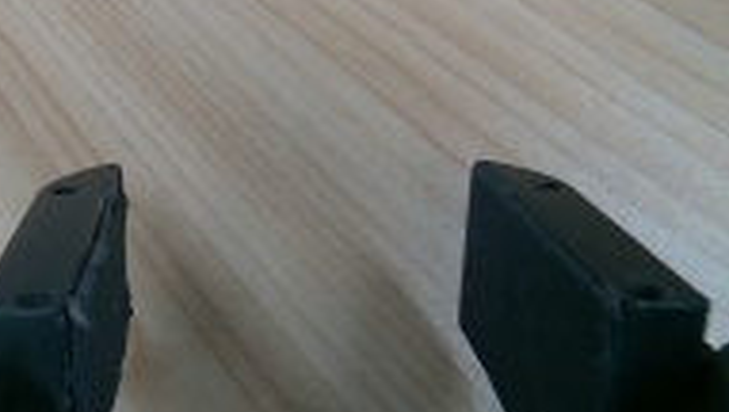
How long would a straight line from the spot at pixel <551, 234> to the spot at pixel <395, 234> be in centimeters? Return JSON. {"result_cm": 4.5}
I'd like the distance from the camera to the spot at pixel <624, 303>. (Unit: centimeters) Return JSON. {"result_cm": 7.1}
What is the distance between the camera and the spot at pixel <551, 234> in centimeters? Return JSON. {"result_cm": 8.1}
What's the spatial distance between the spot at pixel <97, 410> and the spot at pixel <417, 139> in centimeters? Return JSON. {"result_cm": 7.1}
